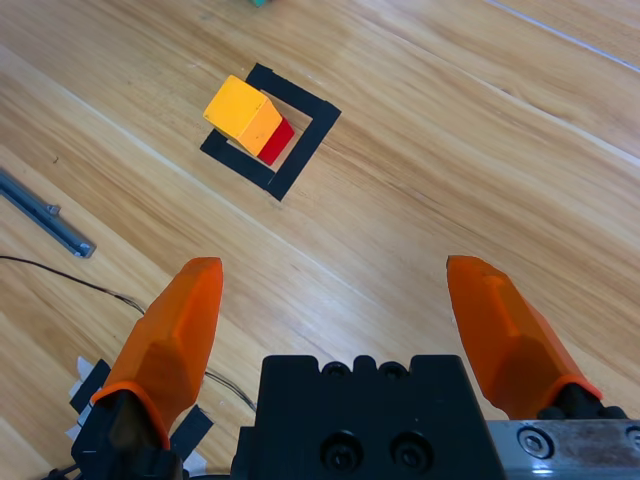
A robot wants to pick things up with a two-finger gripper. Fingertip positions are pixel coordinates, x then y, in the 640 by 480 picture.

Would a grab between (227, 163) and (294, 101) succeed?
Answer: Yes

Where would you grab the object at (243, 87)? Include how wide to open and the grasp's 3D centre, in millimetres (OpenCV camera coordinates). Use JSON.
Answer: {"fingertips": [[205, 145], [292, 96]], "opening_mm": 84, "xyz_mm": [-60, -107, 330]}

